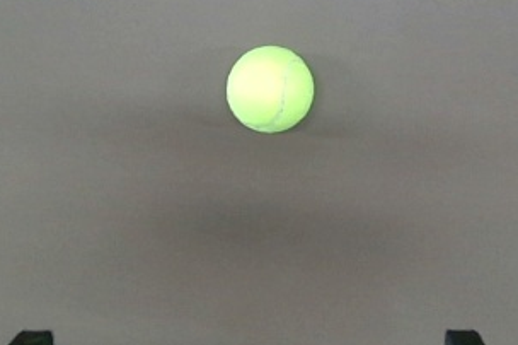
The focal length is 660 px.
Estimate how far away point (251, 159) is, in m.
0.552
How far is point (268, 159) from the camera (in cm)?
55.2
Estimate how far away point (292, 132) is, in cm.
54.8
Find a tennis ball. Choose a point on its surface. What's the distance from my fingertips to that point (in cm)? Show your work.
Where the fingertips would meet: at (251, 341), depth ≈ 16.4 cm
Tennis ball: at (271, 84), depth ≈ 48.8 cm
Ahead = object depth − fingertip depth = 48.8 − 16.4 = 32.4 cm
Right of the fingertips ≈ -0.5 cm
Down from the fingertips ≈ -6.7 cm
Distance = √(ahead² + right² + down²) = √(32.4² + (-0.5)² + (-6.7)²) = 33.1 cm
